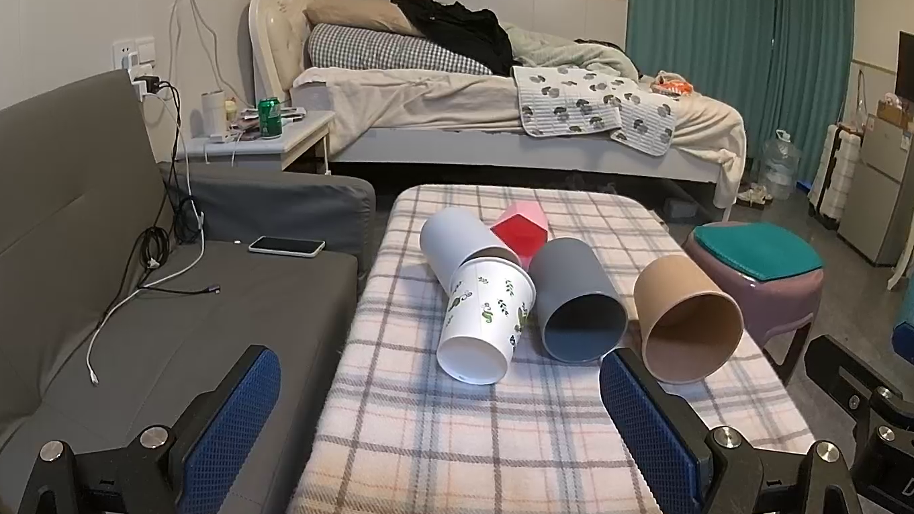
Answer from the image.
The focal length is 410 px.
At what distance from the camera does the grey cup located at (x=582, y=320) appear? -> Roughly 0.351 m
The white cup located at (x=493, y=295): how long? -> Roughly 0.100 m
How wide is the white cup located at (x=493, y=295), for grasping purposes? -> Roughly 0.057 m
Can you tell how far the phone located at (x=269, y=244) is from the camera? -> Roughly 0.859 m
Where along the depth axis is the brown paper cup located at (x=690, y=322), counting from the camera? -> Roughly 0.325 m
